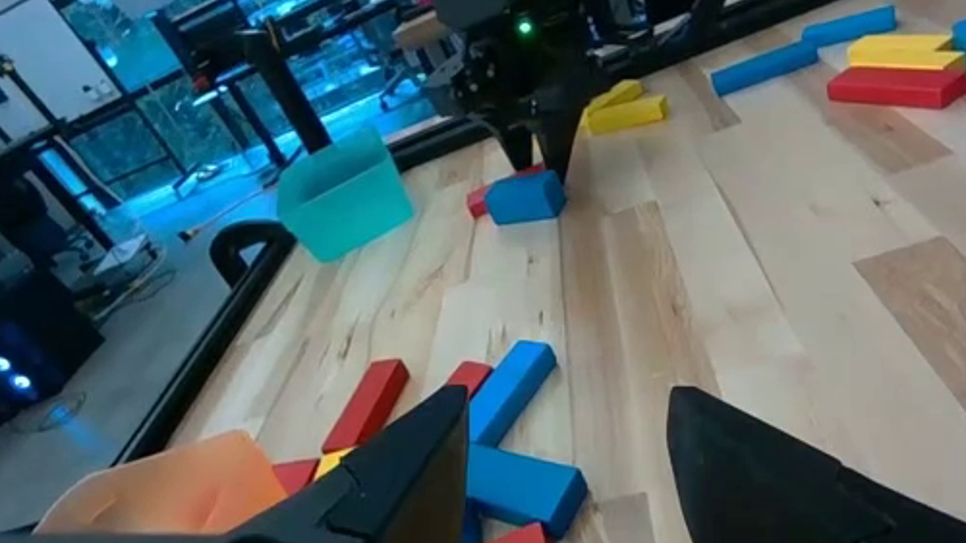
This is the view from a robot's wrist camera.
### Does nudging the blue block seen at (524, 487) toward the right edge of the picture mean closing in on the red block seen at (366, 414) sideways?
no

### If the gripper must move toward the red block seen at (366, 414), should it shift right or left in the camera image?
left

